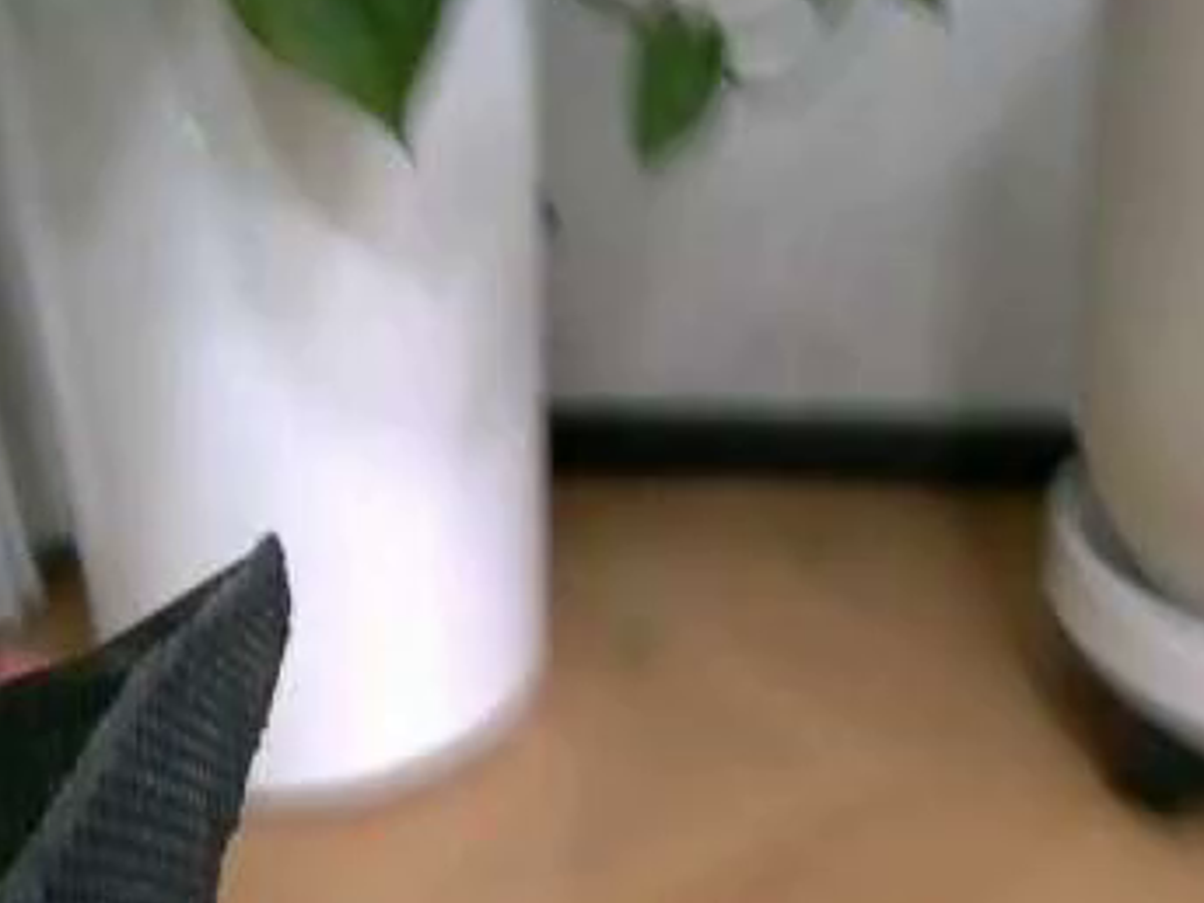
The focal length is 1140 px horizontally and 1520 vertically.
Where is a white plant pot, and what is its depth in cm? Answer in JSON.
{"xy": [288, 306], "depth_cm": 69.2}
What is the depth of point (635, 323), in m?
1.183
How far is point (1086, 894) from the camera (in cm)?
70.8
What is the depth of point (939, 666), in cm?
91.5
